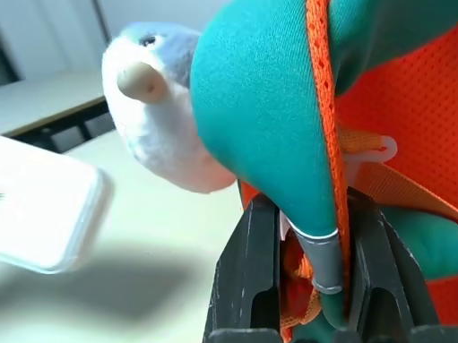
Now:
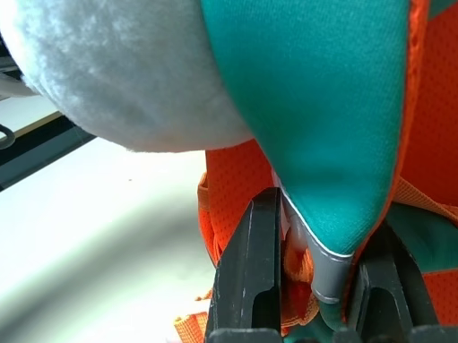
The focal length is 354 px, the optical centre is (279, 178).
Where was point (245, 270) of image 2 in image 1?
on the gripper
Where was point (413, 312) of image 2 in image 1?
on the gripper
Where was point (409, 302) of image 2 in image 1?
on the gripper
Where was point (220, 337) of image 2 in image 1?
on the gripper
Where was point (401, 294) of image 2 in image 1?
on the gripper
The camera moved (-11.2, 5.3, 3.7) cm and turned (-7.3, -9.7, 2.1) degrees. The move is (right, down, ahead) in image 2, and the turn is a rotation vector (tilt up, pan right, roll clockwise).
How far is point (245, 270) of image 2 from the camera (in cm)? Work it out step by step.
In image 1: it moves with the camera, so can't triangulate
Depth ≈ 8.2 cm
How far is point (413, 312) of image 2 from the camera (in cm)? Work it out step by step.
In image 1: it moves with the camera, so can't triangulate
Depth ≈ 7.4 cm
